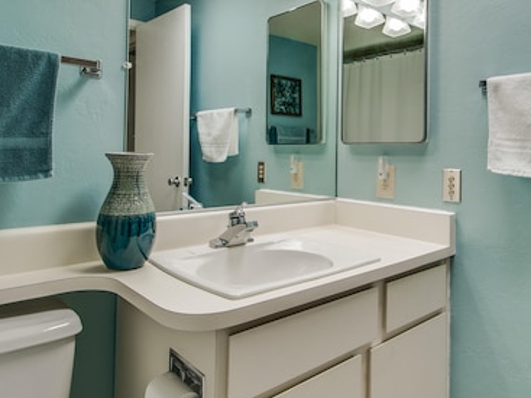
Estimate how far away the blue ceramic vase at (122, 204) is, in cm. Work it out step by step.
Edges: (125, 152), (125, 271)
True span ≈ 31.1 cm
Apparent span = 271 - 152 = 119 px
Focal length ≈ 400 px
Depth = focal length * true span / apparent span = 400 * 31.1 / 119 = 104.5 cm
